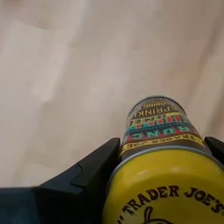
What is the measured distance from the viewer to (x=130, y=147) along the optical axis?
8.2 cm

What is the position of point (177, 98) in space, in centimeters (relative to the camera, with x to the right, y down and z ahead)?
(9.8, -2.1, 29.4)

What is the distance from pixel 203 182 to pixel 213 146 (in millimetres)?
34

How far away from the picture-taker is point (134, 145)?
8.1 cm

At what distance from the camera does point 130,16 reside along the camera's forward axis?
0.985 ft

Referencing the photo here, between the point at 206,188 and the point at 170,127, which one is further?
the point at 170,127

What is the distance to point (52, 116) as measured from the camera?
315 millimetres

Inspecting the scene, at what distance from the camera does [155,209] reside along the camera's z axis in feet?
0.20

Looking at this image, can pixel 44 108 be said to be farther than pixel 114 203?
Yes

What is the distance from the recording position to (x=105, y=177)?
0.252 ft

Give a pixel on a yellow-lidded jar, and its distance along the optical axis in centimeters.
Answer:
(172, 180), 5.9 centimeters

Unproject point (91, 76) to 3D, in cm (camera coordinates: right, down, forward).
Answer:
(-3.0, -5.3, 30.8)

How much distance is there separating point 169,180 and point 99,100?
25.3cm

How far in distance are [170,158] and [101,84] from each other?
25.2 centimetres

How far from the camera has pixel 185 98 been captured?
0.960 ft

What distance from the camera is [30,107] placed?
31.8cm

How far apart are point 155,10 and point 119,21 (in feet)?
0.18
